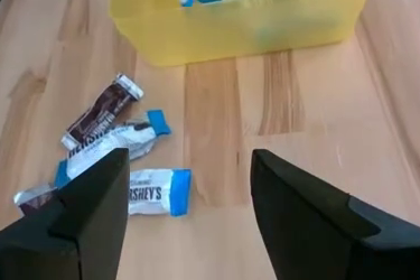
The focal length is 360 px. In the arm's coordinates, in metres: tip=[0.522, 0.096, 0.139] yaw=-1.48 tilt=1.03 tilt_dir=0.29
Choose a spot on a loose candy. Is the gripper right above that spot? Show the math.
Loose candy: pixel (108, 137)
Spot straight below the gripper: (252, 271)
Offset right in the image ≈ -0.089 m
Offset up in the image ≈ 0.092 m
Image right, in the arm's axes = (cos(yaw), sin(yaw)) = (cos(-1.48), sin(-1.48)) = (0.091, -0.996)
Image up, in the arm's axes = (-sin(yaw), cos(yaw)) = (0.996, 0.091)
Move = offset right * image right + offset up * image up = -0.089 * (0.091, -0.996) + 0.092 * (0.996, 0.091) = (0.084, 0.097) m
Goal = tip + move = (0.522, 0.096) + (0.084, 0.097) = (0.606, 0.193) m
Distance to move = sqrt(0.084^2 + 0.097^2) = 0.128 m
Lined up (within 0.02 m)? 0.128 >= 0.02, so no
